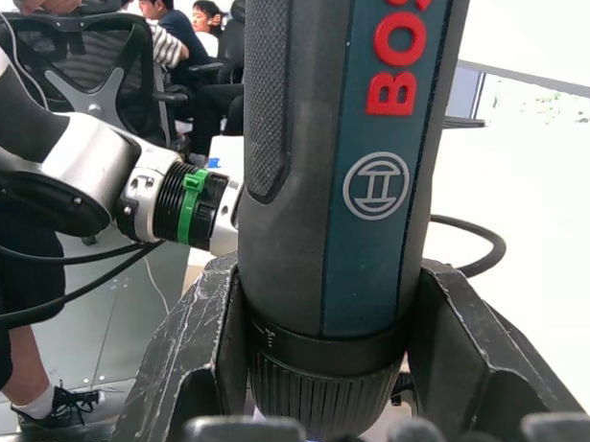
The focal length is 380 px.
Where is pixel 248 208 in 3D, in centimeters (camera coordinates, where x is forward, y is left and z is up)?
(6.8, 0.8, 0.2)

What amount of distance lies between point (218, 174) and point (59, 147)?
0.094 m

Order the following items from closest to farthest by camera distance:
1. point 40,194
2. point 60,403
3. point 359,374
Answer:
point 359,374 → point 40,194 → point 60,403

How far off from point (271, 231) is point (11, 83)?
0.228 metres

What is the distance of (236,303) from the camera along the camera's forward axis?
0.237 ft

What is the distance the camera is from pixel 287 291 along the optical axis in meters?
0.067

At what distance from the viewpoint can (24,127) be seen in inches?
8.46

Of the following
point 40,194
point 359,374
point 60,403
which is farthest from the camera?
point 60,403

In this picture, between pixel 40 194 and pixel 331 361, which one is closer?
pixel 331 361

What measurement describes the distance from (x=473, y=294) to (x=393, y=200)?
25 mm

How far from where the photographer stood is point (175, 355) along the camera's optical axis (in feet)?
0.196

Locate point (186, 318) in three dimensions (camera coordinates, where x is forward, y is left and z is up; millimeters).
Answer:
(66, 19, -17)

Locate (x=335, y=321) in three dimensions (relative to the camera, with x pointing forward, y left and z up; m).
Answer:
(0.068, -0.007, -0.018)

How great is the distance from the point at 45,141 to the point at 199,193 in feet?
0.307

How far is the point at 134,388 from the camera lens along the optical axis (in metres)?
0.058

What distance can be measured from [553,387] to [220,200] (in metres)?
0.206

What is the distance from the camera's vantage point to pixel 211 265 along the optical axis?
8.3 cm

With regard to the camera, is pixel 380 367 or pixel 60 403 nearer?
pixel 380 367

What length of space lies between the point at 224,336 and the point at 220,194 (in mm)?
186

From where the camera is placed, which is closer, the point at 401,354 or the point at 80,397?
the point at 401,354

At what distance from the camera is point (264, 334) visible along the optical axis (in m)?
0.075

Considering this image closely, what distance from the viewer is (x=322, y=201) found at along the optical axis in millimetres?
60

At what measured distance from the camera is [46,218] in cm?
23.6
